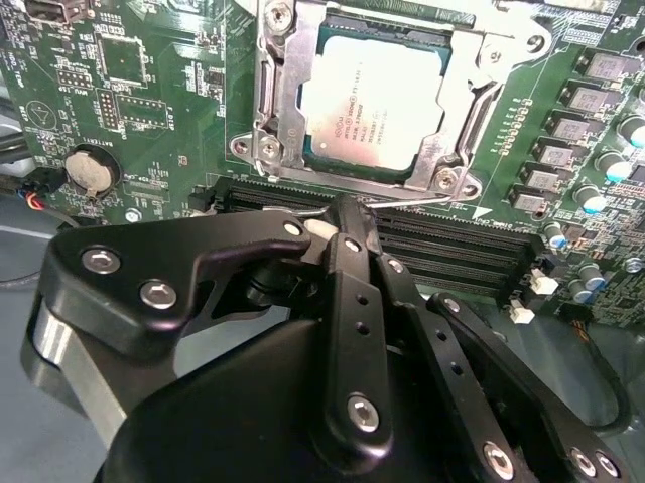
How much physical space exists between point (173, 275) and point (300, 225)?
0.154ft

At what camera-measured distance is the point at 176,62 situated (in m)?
0.15

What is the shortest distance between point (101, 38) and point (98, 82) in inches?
0.67

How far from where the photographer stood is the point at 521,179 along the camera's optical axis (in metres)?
0.16

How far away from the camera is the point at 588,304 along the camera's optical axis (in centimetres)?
19.7

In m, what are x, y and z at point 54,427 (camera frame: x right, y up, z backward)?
(-0.091, -0.064, -0.135)

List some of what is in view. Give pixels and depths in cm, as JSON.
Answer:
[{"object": "socket", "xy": [277, 91], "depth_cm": 14.2}]

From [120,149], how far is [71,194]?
43 millimetres

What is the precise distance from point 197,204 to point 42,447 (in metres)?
0.10

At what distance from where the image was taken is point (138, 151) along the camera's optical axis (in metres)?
0.17

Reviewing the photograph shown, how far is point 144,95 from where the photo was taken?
0.15 metres

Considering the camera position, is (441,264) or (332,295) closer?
(332,295)

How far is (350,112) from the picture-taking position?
0.465 ft

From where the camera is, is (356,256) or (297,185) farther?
(297,185)

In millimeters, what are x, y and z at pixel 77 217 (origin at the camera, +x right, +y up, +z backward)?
(-123, 11, -200)

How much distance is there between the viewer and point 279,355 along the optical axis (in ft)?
0.25

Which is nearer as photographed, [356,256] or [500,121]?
[356,256]

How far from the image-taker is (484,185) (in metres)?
0.16
